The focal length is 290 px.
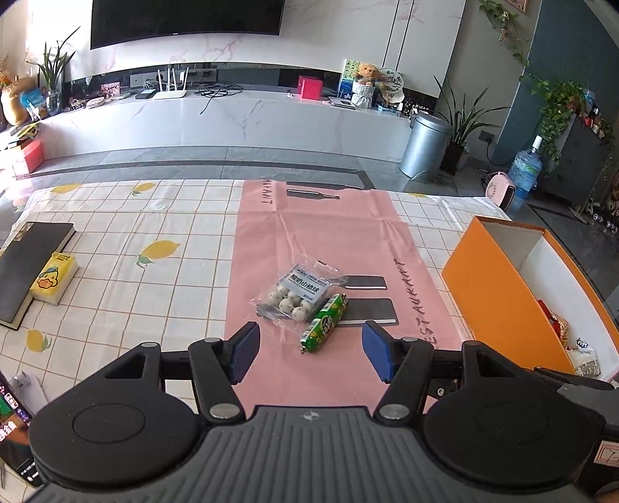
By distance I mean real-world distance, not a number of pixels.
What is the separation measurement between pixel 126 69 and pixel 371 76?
158.5 cm

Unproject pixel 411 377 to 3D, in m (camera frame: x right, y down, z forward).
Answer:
(0.029, 0.034, 0.074)

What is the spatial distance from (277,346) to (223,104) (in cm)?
151.8

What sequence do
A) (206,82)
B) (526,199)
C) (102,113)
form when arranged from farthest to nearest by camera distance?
(526,199) > (206,82) > (102,113)

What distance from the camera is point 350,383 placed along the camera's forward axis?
0.906 feet

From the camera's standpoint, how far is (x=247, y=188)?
50.8 centimetres

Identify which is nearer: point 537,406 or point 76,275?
point 537,406

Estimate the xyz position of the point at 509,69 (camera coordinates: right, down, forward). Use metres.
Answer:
(1.590, -1.503, 1.492)

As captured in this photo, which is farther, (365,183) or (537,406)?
(365,183)

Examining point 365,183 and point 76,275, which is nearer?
point 76,275

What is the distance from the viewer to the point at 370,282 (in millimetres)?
387

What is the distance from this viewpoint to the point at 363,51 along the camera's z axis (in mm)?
1447

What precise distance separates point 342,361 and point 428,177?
1.670 m

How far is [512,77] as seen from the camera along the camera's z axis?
1540 millimetres

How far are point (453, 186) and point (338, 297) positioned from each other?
1.759m

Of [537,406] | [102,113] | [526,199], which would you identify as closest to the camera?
[537,406]

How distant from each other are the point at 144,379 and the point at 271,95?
1.774 meters

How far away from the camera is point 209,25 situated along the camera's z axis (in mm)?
1137

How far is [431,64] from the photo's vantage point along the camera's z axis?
151.6 cm

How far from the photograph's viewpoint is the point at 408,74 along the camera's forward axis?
62.00 inches

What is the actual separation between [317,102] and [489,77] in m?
1.430

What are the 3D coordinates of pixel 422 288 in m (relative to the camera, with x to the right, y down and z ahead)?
(0.163, 0.043, 0.394)

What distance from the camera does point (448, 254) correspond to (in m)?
0.468
